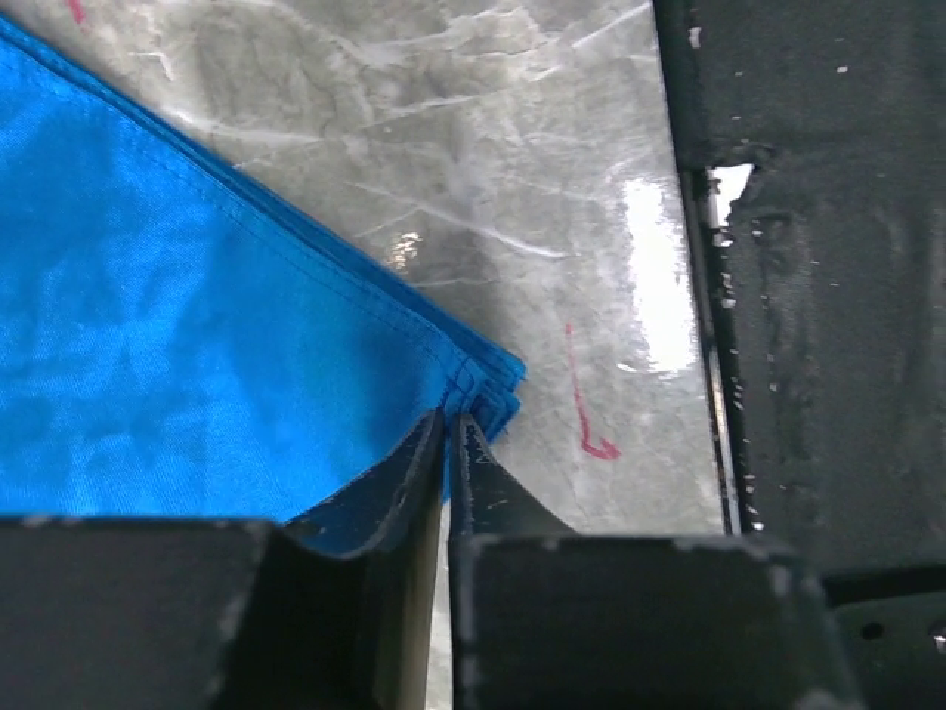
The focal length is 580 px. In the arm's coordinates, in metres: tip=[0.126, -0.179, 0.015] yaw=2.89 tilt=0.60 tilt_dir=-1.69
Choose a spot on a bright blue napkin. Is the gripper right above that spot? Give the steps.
Bright blue napkin: pixel (209, 358)
Going straight down, the gripper lands at: (452, 416)
Gap right in the image ≈ -0.066 m
Gap up in the image ≈ 0.015 m
Image right, in the arm's axes = (cos(yaw), sin(yaw)) = (cos(2.89), sin(2.89)) = (-0.969, 0.249)
Image up, in the arm's axes = (-sin(yaw), cos(yaw)) = (-0.249, -0.969)
Move = gap right * image right + gap up * image up = -0.066 * (-0.969, 0.249) + 0.015 * (-0.249, -0.969) = (0.060, -0.031) m
Target = tip + move = (0.126, -0.179) + (0.060, -0.031) = (0.186, -0.210) m
Distance to move = sqrt(0.060^2 + (-0.031)^2) = 0.068 m
Lined up (within 0.02 m)? 0.068 >= 0.02, so no
